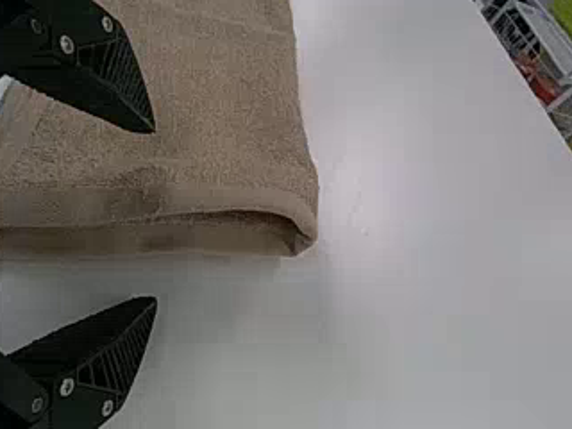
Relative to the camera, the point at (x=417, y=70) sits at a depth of 16.2 inches.
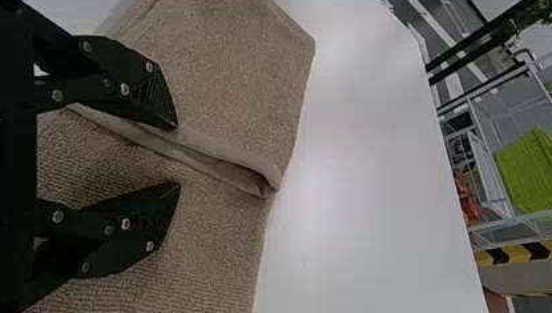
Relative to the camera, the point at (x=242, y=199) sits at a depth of 9.1 inches.
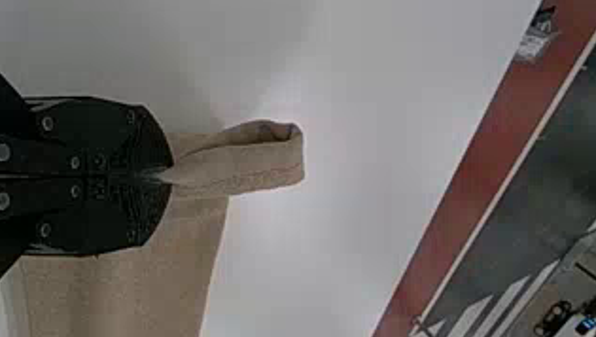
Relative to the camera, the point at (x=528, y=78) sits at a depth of 96.2 inches.
